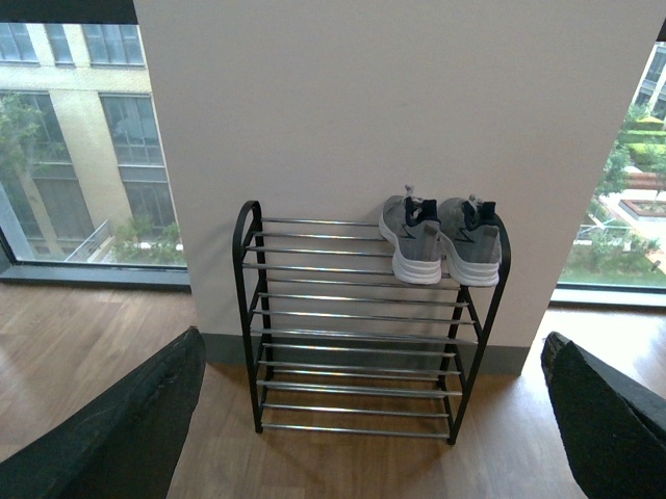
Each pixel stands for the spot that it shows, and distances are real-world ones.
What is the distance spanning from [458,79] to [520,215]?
30.8 cm

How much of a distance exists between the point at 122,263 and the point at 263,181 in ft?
2.98

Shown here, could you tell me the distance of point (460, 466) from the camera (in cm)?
88.5

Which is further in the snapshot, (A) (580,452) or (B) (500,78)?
(B) (500,78)

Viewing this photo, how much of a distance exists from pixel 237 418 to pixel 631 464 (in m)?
1.00

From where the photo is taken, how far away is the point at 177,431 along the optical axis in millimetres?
87

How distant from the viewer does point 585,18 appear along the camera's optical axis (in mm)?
630

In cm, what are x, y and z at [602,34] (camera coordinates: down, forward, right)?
(-34.4, 64.2, 42.1)

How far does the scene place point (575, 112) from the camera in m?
0.71

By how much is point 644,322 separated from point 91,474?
1.41 metres

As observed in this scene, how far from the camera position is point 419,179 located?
31.34 inches

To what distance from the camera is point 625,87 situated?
0.69m

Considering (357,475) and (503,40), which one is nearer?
(503,40)

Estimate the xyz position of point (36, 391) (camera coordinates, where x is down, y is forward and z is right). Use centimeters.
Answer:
(36.0, 108.4, -77.8)

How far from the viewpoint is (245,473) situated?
87.5cm

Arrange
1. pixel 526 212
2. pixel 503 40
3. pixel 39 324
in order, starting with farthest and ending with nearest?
pixel 39 324
pixel 526 212
pixel 503 40

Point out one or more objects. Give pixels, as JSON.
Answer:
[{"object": "rack", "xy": [354, 344]}]

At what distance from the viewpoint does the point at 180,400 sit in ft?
0.29
